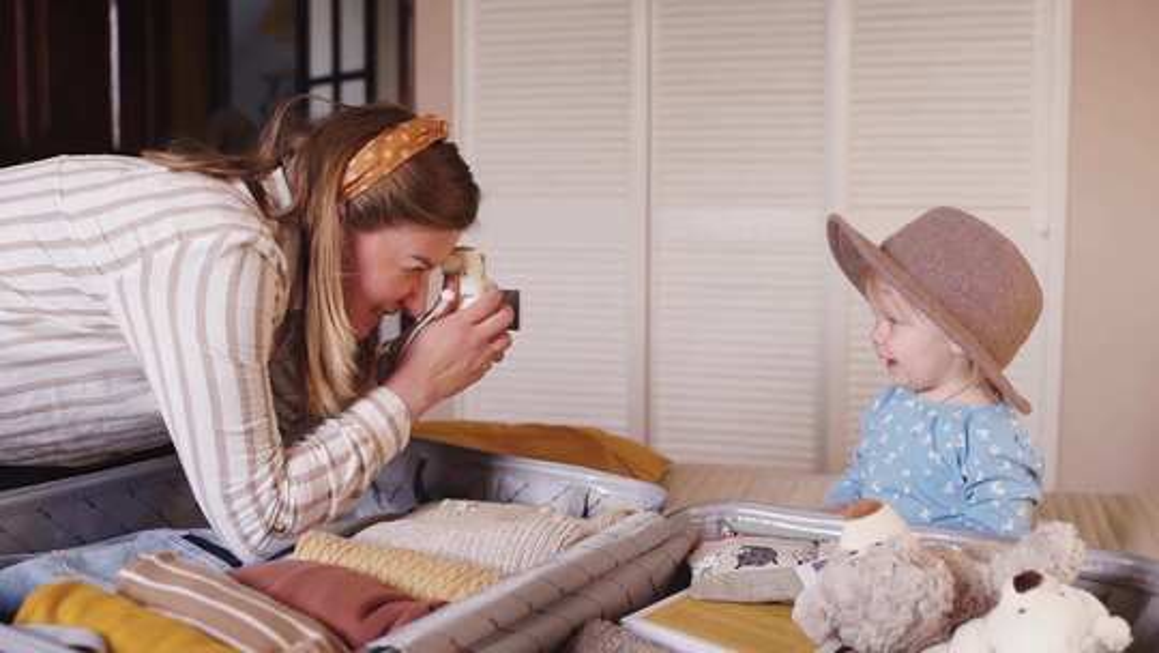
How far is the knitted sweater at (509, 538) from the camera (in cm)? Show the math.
Edges: (354, 538), (630, 512)
Physical span ≈ 23.9 cm
Span in the image = √((630 − 354)² + (538 − 512)²) = 277 px
Focal length ≈ 1260 px
Distance = focal length × physical span / span in the image = 1260 × 23.9 / 277 = 108.7 cm
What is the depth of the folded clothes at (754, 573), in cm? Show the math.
Edges: (693, 552), (816, 559)
Physical span ≈ 9.4 cm
Span in the image = √((816 − 693)² + (559 − 552)²) = 123 px
Distance = focal length × physical span / span in the image = 1260 × 9.4 / 123 = 96.3 cm
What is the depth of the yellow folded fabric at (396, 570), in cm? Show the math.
Edges: (295, 547), (484, 588)
Physical span ≈ 14.9 cm
Span in the image = √((484 − 295)² + (588 − 547)²) = 193 px
Distance = focal length × physical span / span in the image = 1260 × 14.9 / 193 = 97.3 cm
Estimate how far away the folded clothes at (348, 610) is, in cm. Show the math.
Edges: (235, 571), (437, 605)
Physical span ≈ 14.1 cm
Span in the image = √((437 − 235)² + (605 − 571)²) = 205 px
Distance = focal length × physical span / span in the image = 1260 × 14.1 / 205 = 86.7 cm
